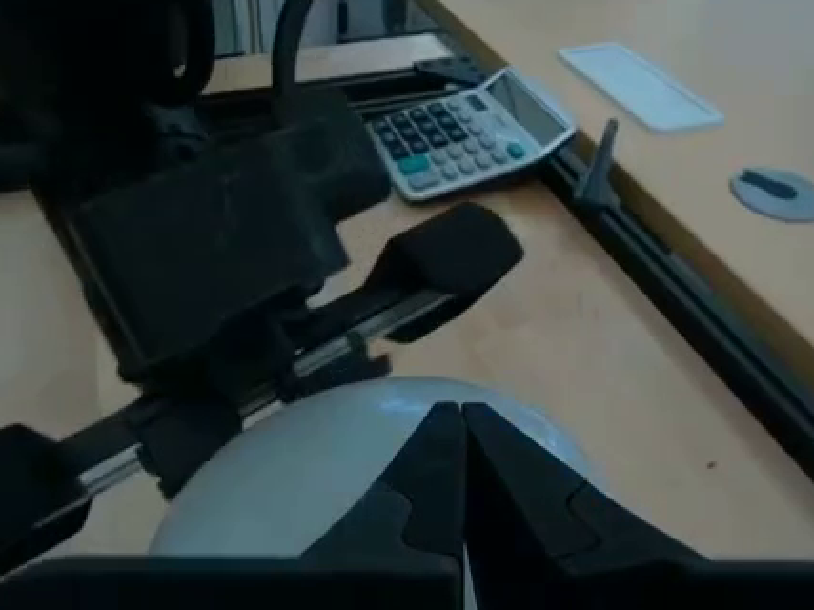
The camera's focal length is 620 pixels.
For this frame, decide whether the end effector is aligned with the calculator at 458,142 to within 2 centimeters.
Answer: nope
